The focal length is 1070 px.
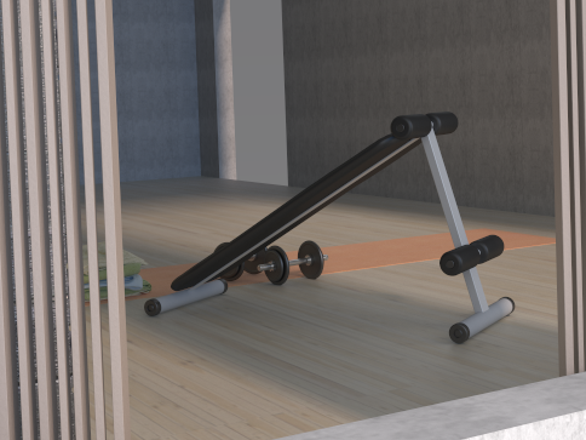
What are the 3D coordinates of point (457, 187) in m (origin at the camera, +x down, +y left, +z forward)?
(-0.23, -1.16, 7.61)

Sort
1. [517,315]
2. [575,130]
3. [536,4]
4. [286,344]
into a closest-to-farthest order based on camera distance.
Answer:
1. [575,130]
2. [286,344]
3. [517,315]
4. [536,4]

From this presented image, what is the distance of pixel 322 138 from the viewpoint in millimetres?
9150

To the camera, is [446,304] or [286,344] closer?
[286,344]

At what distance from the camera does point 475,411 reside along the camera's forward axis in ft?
6.33

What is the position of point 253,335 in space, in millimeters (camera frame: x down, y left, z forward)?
(399, 137, 3782)

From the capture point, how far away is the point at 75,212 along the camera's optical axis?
1656 millimetres

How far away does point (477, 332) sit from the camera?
3.63 m

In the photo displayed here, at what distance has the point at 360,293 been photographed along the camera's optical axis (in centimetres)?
447

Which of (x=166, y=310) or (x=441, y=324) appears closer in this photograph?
(x=441, y=324)

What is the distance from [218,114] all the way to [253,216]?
3686 mm

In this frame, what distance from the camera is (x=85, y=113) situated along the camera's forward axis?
5.36 ft

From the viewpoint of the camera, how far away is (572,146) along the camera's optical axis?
7.05 feet

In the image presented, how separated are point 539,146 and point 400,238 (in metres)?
1.35

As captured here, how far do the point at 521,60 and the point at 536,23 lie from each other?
274 mm

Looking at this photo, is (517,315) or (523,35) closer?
(517,315)

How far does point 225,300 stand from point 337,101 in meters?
4.68

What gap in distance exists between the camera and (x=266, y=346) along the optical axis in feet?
11.9

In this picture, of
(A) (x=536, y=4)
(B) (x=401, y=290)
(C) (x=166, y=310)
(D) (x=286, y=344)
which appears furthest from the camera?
(A) (x=536, y=4)

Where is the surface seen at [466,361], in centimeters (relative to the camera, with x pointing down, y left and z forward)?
(43, -53, 331)

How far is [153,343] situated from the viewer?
371 cm

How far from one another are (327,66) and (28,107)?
750 centimetres

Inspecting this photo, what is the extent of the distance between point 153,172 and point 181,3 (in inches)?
70.7
